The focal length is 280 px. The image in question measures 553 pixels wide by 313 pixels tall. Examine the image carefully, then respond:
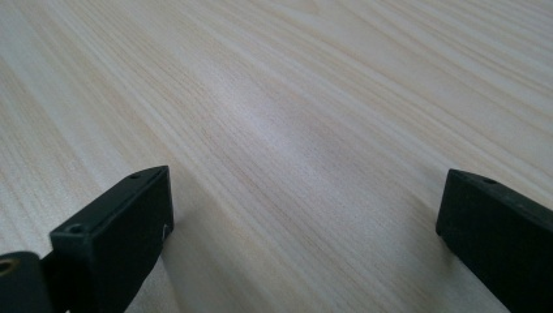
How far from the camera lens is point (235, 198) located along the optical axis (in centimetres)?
10.2

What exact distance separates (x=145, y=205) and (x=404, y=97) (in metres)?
0.111

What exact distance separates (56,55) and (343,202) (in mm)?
150

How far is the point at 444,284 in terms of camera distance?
0.089 m

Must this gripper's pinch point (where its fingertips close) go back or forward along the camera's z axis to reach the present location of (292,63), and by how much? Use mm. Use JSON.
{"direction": "forward", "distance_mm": 20}

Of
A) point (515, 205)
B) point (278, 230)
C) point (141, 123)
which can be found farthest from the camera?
point (141, 123)

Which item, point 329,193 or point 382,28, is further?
point 382,28

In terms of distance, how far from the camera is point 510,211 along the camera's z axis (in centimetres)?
6.4

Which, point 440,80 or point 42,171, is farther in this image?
point 440,80

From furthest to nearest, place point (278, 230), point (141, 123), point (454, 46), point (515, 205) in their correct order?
point (454, 46), point (141, 123), point (278, 230), point (515, 205)

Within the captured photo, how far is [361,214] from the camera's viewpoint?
0.326ft

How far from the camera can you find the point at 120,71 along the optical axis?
0.429ft

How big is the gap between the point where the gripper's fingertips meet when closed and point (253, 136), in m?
0.023

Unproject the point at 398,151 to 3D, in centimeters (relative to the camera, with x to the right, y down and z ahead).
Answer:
(4.8, -0.2, 11.1)

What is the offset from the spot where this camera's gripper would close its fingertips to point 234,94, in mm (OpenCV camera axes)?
(-27, -34, 12)

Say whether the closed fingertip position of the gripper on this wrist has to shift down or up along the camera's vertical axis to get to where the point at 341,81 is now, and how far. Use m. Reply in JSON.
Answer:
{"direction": "up", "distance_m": 0.040}

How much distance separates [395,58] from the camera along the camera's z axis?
13.4 centimetres

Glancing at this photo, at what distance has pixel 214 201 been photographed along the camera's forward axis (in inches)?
4.00

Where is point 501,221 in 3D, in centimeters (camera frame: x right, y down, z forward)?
(5.3, 1.5, 6.6)

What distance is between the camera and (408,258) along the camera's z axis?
0.303 ft

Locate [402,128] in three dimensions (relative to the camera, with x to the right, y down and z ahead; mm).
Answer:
(52, -11, 116)

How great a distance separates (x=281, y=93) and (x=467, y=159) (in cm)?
7.9

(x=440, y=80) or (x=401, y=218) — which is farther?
(x=440, y=80)

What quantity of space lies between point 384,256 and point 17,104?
6.33 inches

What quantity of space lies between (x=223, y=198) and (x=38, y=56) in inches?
4.72

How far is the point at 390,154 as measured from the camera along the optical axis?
110 mm
